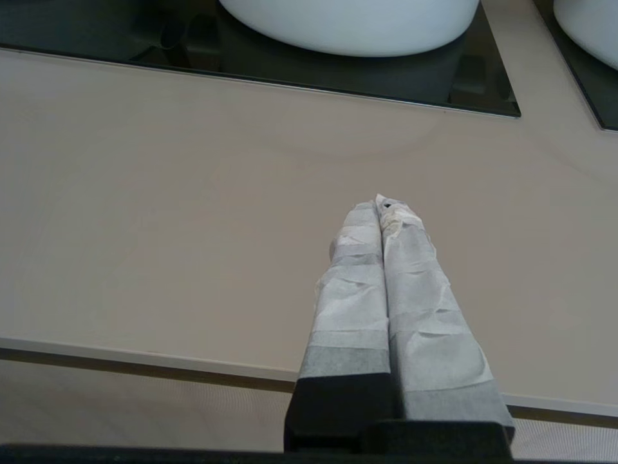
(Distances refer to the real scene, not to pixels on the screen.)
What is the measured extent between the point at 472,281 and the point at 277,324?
0.409 ft

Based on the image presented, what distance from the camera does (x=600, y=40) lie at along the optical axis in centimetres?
42.3

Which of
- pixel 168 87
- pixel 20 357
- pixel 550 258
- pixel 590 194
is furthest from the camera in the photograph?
pixel 168 87

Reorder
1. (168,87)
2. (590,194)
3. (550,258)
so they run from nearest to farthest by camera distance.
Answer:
(550,258) < (590,194) < (168,87)

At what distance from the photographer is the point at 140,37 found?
1.402ft

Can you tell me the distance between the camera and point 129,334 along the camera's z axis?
23.2 centimetres

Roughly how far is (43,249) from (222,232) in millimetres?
107

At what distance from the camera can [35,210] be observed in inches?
11.30

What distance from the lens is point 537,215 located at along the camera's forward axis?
294mm

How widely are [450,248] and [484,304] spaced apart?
4.5 cm

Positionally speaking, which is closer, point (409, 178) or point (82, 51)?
point (409, 178)

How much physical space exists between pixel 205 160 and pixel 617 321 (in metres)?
0.302

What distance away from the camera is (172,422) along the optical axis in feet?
0.752

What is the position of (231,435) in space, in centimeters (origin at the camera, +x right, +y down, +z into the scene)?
(-4.2, 11.1, 22.9)

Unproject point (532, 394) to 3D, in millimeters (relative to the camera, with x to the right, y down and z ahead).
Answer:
(120, 88, 211)

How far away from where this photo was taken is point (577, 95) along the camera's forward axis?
1.306ft

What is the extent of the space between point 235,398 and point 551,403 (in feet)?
0.556

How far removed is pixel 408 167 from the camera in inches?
12.69

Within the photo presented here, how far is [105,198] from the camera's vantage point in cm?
29.5

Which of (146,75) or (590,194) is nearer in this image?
(590,194)

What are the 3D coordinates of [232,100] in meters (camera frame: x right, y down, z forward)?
(-0.066, -0.114, 0.369)

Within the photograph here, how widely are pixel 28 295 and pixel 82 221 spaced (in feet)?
0.185

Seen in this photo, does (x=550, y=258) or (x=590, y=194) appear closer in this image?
(x=550, y=258)
